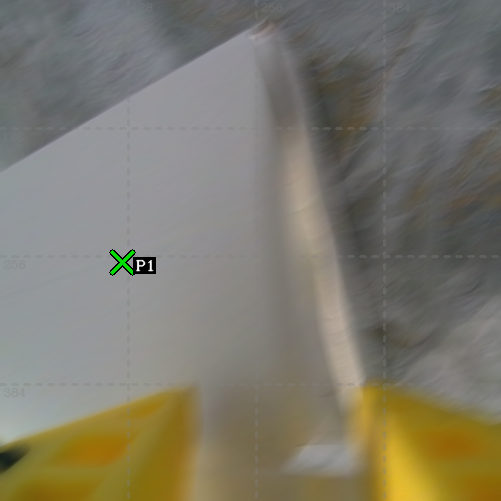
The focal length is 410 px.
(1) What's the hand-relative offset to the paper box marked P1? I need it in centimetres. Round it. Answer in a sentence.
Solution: The move is 5 centimetres to the left, 0 centimetres up and 6 centimetres forward.
